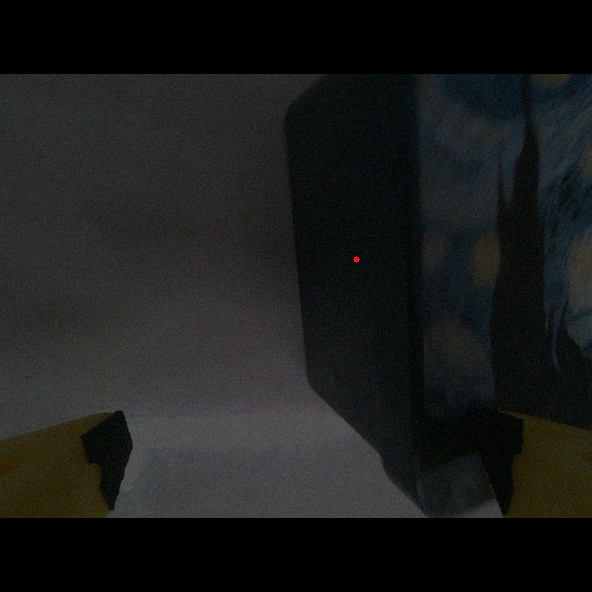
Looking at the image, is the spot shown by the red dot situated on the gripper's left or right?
Right.

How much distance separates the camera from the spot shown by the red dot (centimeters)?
9.8 centimetres.

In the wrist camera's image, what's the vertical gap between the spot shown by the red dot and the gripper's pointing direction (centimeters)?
3.8 centimetres up.

